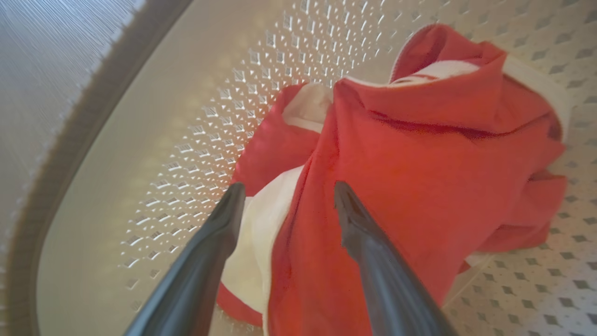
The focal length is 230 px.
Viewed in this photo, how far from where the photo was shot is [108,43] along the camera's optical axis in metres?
0.299

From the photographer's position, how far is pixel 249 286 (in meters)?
0.164

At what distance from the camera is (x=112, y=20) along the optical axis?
30.2cm

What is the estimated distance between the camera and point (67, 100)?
308mm

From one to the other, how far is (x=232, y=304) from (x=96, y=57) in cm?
36.1

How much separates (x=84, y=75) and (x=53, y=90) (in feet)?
0.207

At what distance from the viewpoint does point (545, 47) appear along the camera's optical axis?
191mm

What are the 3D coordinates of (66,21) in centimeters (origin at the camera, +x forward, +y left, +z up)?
(32.4, 34.7, 21.2)

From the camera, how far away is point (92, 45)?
306 mm

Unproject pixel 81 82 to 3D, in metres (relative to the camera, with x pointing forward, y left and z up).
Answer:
(0.304, 0.296, 0.108)

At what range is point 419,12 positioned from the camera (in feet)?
0.713

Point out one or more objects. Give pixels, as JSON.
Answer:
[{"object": "clothing", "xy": [420, 163]}]

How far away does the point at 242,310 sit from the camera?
0.588ft
